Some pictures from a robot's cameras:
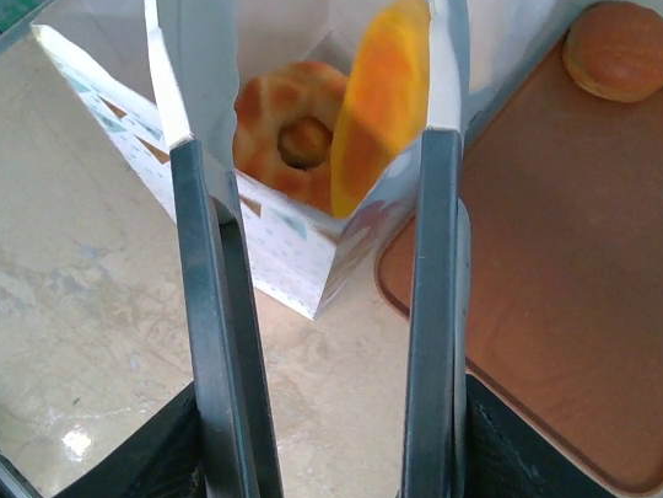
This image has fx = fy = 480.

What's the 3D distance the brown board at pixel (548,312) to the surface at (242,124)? 28.1 cm
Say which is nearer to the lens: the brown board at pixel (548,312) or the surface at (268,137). the surface at (268,137)
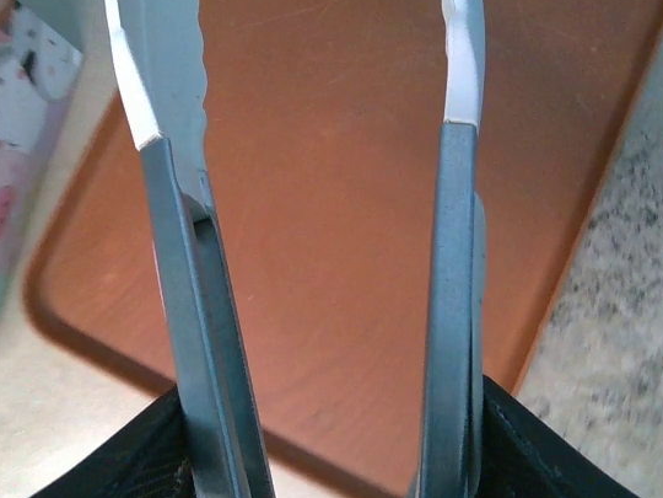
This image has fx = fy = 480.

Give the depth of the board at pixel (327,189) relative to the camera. 27.1 cm
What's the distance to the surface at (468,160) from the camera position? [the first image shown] 42.1 cm
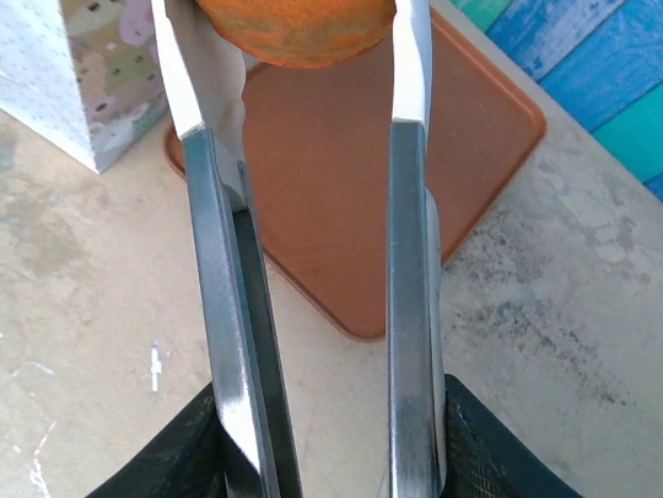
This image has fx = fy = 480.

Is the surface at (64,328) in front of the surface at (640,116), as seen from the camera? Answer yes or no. yes
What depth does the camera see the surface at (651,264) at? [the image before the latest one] 25.9 cm
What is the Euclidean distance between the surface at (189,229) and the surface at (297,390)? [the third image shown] 16.2 cm
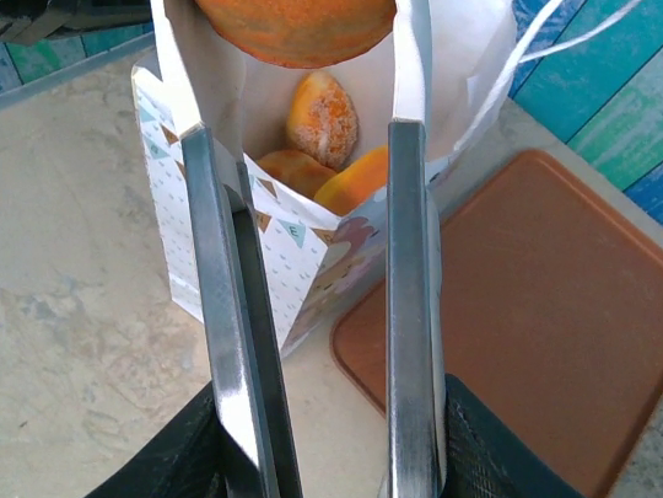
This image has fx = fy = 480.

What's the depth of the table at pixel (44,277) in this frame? 41.5 cm
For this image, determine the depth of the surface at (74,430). 36.9 cm
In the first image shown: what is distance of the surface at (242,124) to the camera 29.8 cm
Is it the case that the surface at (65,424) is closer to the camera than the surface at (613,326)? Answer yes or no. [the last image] yes
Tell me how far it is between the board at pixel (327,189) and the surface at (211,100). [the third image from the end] 8.8 cm
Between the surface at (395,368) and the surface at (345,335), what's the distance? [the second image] 3.2 cm
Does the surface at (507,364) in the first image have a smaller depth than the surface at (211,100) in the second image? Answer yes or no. no
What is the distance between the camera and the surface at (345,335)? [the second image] 26.2 cm
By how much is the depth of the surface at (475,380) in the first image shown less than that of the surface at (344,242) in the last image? 12.3 cm
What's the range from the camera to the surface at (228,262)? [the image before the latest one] 8.9 cm
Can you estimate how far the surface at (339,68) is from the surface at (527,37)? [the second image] 10.9 cm
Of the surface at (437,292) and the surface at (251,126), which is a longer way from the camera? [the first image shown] the surface at (251,126)
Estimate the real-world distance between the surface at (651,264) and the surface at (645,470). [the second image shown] 10.6 cm
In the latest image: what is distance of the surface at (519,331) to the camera 48.1 cm
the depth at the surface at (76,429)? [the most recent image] 37.0 cm
